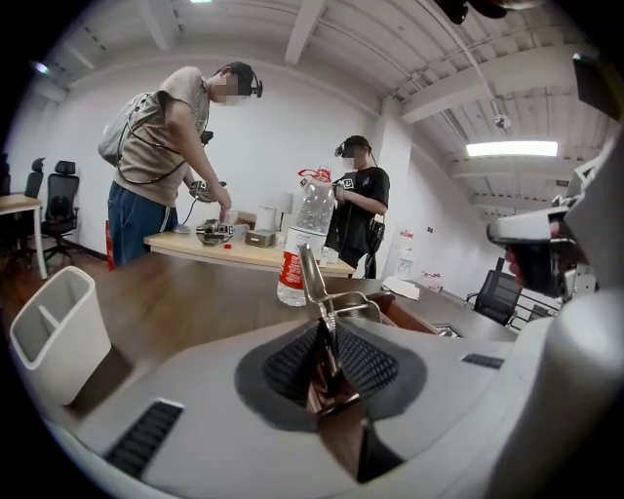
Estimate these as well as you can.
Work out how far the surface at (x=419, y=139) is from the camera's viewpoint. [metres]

Somewhere near 1.717 m.

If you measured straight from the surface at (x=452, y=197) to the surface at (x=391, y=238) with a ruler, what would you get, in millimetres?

Approximately 2165 mm.

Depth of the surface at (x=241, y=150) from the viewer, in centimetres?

The depth is 115.2 cm.

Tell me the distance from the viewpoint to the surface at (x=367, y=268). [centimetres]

Estimated at 110.2 cm.

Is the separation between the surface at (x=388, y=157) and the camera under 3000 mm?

Yes

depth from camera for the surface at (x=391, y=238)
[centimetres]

Estimated at 178.7 cm.

